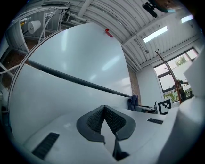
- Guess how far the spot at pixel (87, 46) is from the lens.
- 18.1 cm
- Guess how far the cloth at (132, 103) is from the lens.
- 22.6 cm
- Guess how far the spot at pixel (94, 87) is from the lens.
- 15.5 cm
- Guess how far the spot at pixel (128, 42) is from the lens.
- 147.3 cm
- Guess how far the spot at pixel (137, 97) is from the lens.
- 23.5 cm
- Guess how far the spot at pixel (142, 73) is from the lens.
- 254.3 cm
